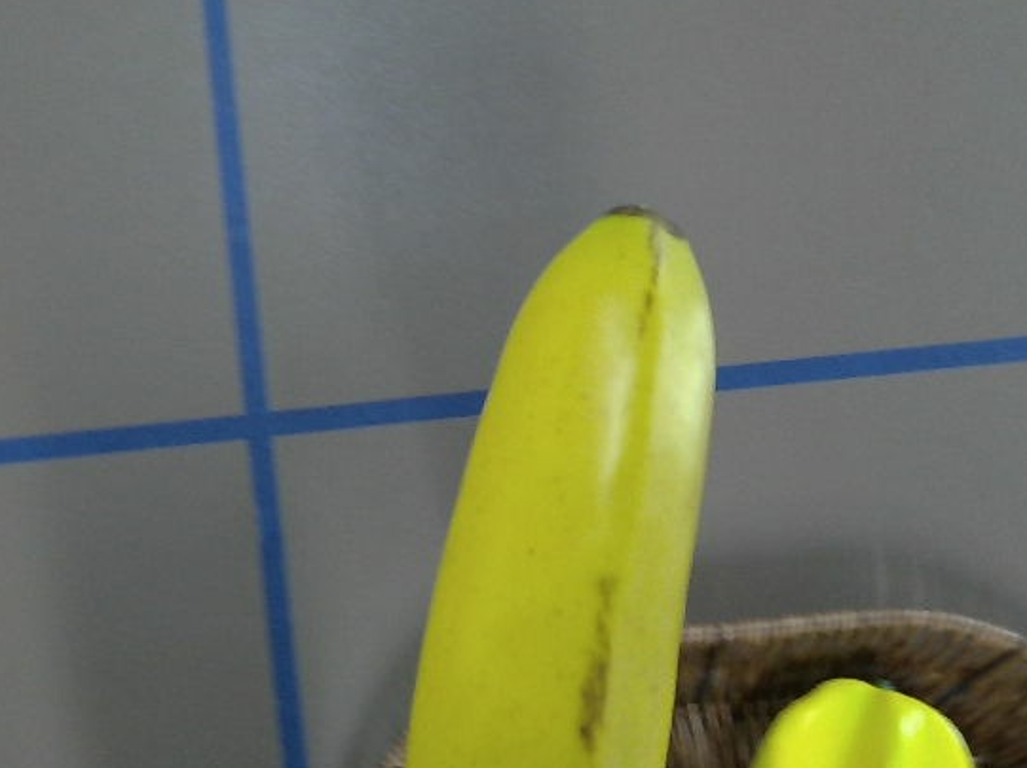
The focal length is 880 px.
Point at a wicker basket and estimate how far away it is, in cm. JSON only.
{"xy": [984, 674], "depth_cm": 31.4}
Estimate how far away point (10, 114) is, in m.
0.367
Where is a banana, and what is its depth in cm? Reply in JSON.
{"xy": [549, 649], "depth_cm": 12.8}
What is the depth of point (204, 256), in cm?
36.3
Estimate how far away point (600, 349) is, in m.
0.141
